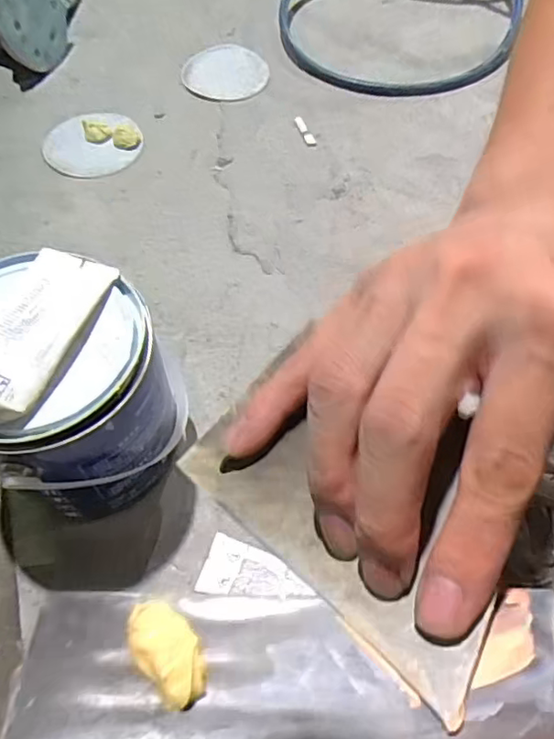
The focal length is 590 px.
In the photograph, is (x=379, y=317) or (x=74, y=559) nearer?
(x=379, y=317)

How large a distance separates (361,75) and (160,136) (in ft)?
0.934

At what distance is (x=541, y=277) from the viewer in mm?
156

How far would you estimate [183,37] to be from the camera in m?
0.825

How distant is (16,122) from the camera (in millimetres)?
728

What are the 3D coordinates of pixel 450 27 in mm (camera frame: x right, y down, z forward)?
(257, -505, 873)

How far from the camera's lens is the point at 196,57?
0.807 meters

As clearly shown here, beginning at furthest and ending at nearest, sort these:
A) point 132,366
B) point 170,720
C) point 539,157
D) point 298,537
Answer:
point 132,366
point 539,157
point 298,537
point 170,720

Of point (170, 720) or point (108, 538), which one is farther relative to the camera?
point (108, 538)

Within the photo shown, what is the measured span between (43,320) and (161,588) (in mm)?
221

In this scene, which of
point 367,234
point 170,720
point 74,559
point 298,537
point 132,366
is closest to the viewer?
point 170,720

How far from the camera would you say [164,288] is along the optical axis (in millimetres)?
608

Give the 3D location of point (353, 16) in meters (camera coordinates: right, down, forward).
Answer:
(0.112, -0.519, 0.870)

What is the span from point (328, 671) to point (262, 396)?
8.6 cm

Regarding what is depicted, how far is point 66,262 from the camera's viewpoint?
409 millimetres

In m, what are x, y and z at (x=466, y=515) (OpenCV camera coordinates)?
(0.050, 0.038, 0.155)

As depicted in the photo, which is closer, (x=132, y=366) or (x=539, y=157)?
(x=539, y=157)

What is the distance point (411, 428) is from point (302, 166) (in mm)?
618

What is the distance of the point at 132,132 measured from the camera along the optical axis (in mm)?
717

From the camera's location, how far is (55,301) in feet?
1.260

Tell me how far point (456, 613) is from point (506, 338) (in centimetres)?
7.3

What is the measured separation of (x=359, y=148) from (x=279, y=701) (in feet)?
2.223

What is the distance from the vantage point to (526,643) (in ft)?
0.529
